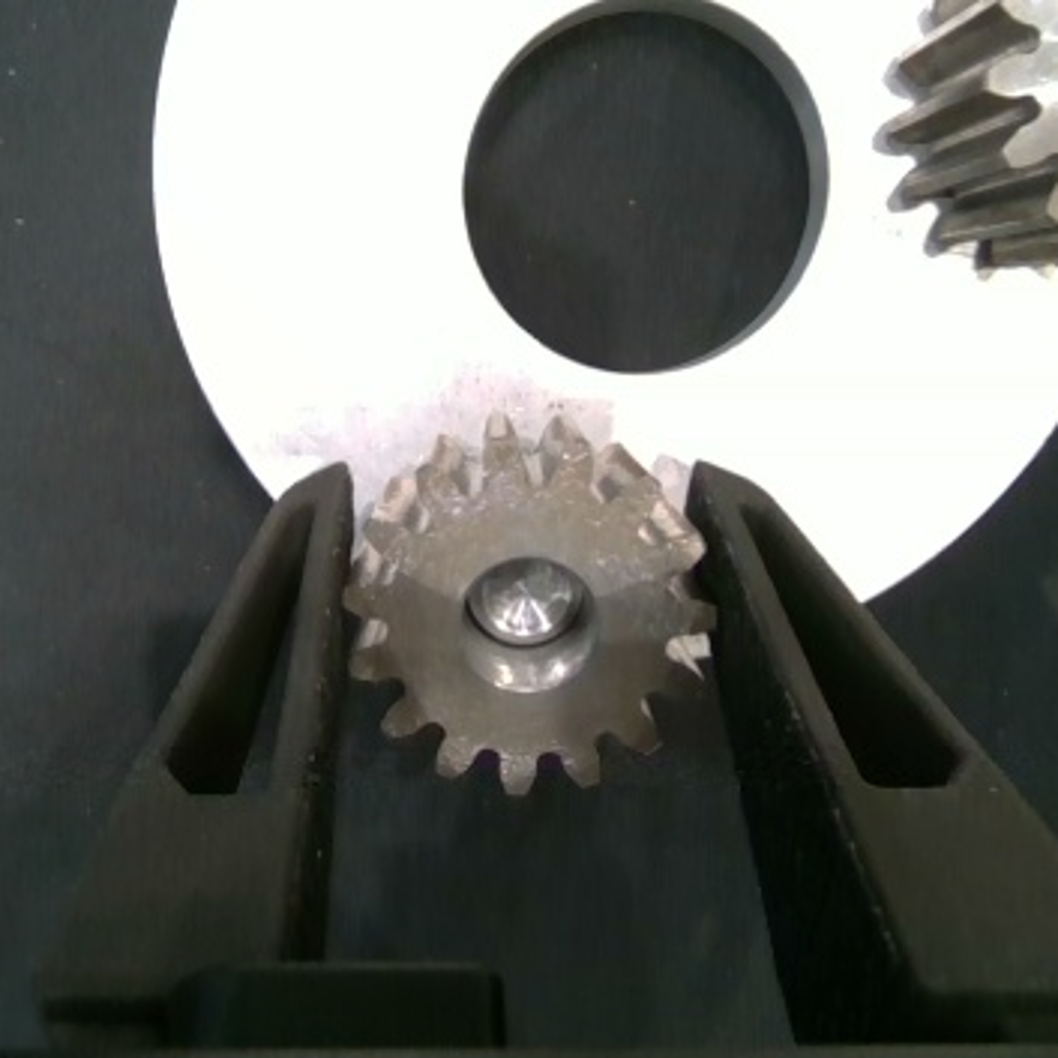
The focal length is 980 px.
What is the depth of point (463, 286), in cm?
13.6
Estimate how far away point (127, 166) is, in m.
0.141
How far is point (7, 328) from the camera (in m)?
0.147
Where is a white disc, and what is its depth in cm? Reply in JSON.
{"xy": [882, 400], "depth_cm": 13.8}
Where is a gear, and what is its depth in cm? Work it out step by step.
Pixel: (523, 597)
Edges: (438, 757), (620, 450)
Size in pixels = √((620 - 438)² + (757 - 450)²) = 357 px
True size ≈ 4.0 cm
Distance from the camera = focal length × true size / size in pixels = 980 × 4.0 / 357 = 11.0 cm
